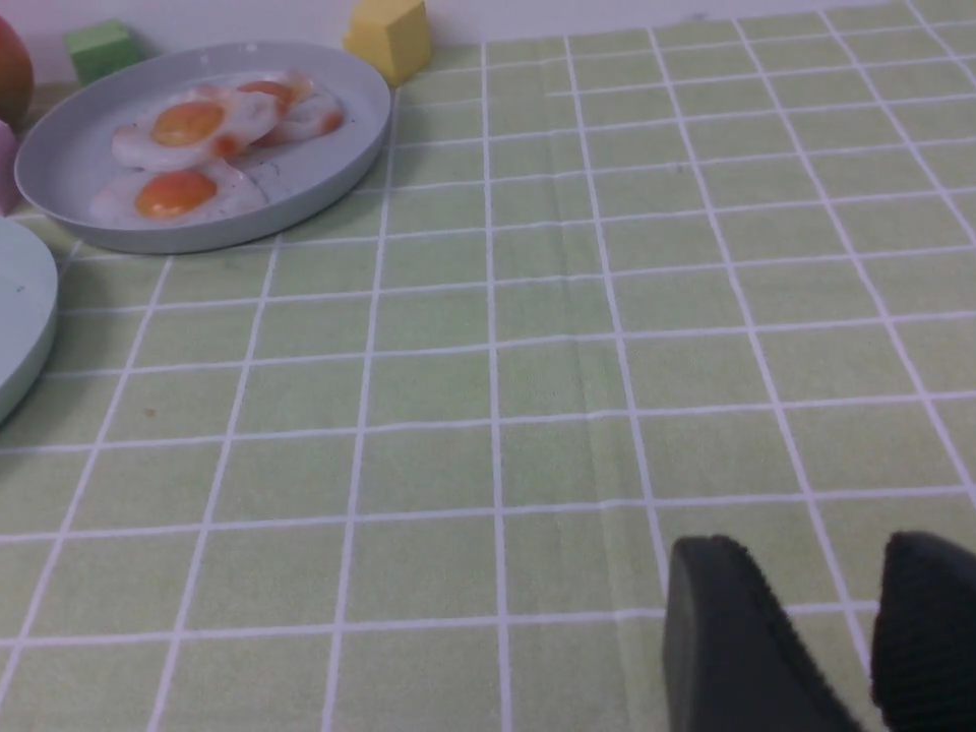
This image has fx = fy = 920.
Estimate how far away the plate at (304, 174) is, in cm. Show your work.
True size ≈ 18.2 cm
Opposite edges: (17, 183), (388, 115)
Size in pixels = √((388 − 17)² + (183 − 115)²) = 377 px
Distance = focal length × true size ÷ size in pixels = 920 × 18.2 ÷ 377 = 44.4 cm
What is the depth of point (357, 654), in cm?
26.2
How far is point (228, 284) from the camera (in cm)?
39.7
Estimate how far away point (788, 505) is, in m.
0.28
